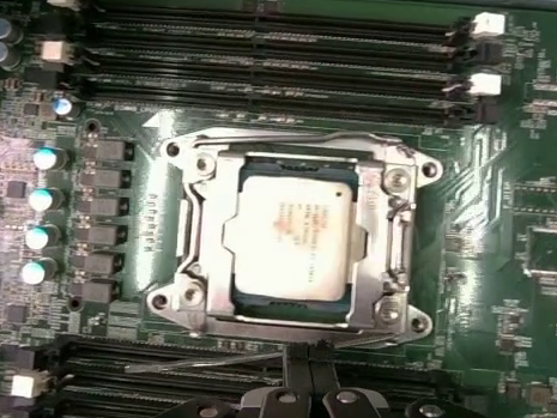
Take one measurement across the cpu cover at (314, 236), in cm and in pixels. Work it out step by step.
True size ≈ 8.2 cm
Opposite edges: (180, 228), (411, 243)
Size in pixels = √((411 − 180)² + (243 − 228)²) = 231 px
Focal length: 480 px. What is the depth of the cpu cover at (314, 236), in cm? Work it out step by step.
Depth = focal length × true size ÷ size in pixels = 480 × 8.2 ÷ 231 = 17.0 cm
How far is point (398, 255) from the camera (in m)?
0.166
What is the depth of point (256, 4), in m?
0.177
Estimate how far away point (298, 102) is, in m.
0.174
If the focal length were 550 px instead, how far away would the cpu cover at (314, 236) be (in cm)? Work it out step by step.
Depth = focal length × true size ÷ size in pixels = 550 × 8.2 ÷ 231 = 19.5 cm
